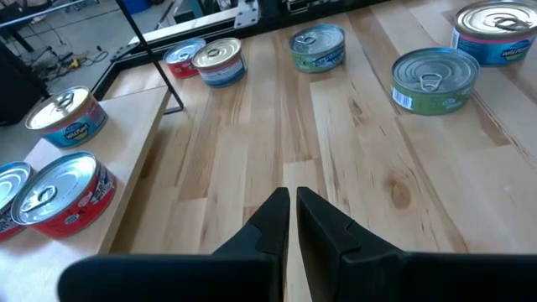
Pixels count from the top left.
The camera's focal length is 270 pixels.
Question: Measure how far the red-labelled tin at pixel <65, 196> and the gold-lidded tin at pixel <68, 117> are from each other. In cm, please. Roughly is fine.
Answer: 13 centimeters

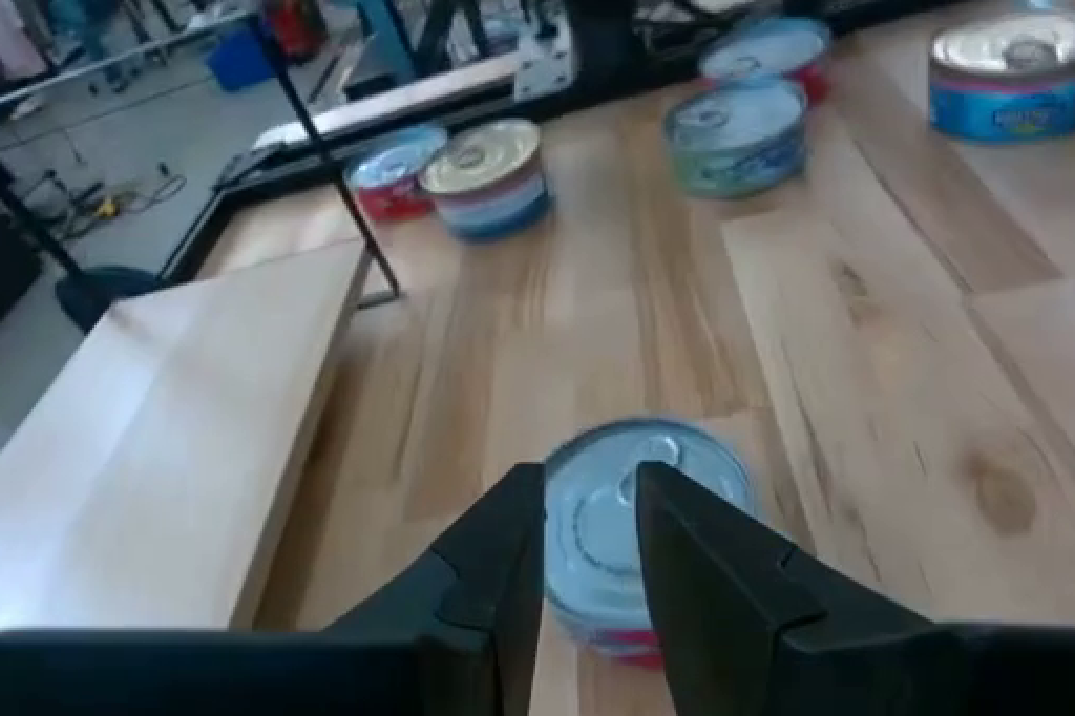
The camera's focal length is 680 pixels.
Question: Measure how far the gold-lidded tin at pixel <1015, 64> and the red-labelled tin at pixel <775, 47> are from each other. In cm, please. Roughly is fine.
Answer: 16 centimeters

